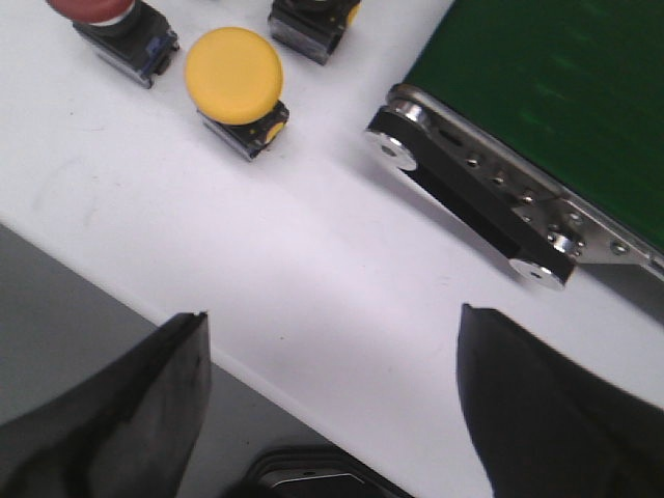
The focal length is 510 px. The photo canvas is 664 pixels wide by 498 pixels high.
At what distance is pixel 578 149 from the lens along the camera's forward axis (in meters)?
0.22

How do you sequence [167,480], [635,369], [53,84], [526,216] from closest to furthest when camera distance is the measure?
[167,480], [526,216], [53,84], [635,369]

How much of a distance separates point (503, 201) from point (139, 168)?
0.599 feet

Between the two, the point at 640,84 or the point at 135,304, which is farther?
the point at 135,304

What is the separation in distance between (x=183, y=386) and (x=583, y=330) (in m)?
0.25

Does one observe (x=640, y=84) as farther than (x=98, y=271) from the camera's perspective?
No

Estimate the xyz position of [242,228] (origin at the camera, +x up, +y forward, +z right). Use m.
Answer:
(-0.001, 0.268, -0.048)

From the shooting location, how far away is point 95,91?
26.6 cm

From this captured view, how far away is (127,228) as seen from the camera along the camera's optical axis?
0.26 m

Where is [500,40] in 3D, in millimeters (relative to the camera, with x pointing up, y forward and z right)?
(79, 218, 71)

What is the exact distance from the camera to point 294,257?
26.9 centimetres

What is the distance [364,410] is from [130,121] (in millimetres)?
194

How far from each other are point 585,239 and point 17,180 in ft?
0.91

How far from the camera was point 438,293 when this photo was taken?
0.28m

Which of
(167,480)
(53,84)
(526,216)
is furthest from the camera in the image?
(53,84)

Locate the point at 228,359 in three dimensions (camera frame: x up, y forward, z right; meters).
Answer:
(-0.068, 0.262, -0.053)

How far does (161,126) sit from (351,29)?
0.381 feet

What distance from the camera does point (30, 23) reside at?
26.6cm

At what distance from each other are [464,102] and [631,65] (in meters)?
0.08

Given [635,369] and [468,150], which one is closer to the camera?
[468,150]

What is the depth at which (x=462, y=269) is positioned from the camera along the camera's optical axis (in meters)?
0.28

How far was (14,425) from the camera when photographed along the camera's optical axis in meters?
0.07

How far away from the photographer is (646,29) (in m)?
0.23
